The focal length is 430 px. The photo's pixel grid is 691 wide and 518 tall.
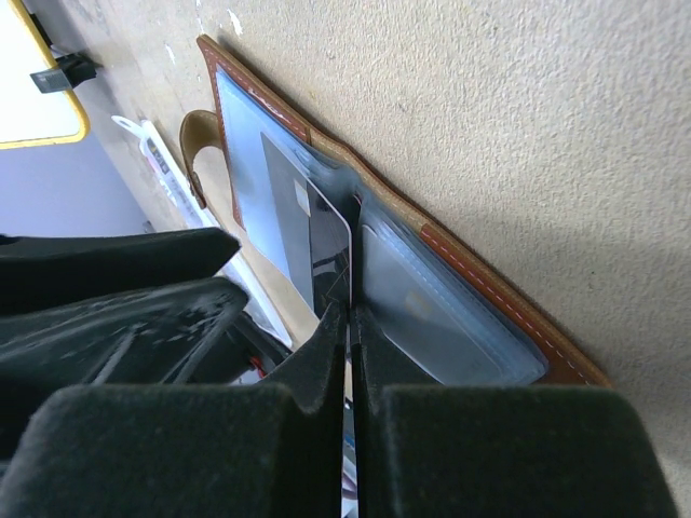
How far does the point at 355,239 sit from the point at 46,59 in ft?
0.950

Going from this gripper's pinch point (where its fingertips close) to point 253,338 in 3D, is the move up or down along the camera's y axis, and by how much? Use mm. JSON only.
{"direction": "down", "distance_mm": 53}

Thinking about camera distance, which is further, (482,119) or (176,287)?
(176,287)

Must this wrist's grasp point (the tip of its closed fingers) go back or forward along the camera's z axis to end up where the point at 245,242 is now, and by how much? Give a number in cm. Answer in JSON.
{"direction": "forward", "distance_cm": 10.9}

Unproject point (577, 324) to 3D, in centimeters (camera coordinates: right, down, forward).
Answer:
(4.9, 1.3, 9.2)

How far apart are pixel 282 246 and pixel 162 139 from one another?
152mm

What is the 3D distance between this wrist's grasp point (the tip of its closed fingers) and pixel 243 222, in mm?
88

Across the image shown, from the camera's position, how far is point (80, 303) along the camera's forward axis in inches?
5.05

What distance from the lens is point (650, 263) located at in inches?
2.82

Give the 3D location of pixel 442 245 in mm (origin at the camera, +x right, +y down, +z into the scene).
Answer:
(22, -5, 107)

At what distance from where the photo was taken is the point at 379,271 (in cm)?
12.7

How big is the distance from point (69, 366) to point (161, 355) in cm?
2.6

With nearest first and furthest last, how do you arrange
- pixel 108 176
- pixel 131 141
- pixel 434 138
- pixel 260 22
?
1. pixel 434 138
2. pixel 260 22
3. pixel 131 141
4. pixel 108 176

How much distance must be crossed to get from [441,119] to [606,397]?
0.069 meters

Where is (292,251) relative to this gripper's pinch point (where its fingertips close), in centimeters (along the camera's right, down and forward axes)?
(-2.4, -2.1, 2.6)

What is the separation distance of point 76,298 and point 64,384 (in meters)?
0.039

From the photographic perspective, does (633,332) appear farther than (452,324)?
No

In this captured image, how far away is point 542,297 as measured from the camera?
9.6 centimetres

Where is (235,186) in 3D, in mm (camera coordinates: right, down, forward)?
(-52, -35, 188)

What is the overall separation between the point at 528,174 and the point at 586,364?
0.044 meters

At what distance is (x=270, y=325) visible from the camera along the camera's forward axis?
32.1cm

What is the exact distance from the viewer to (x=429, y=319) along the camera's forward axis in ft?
0.391

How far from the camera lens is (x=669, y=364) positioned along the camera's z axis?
0.262ft

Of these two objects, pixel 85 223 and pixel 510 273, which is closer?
pixel 510 273

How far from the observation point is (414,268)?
0.112m

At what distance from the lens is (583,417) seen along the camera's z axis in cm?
3.2

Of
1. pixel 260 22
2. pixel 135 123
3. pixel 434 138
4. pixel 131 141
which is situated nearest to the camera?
pixel 434 138
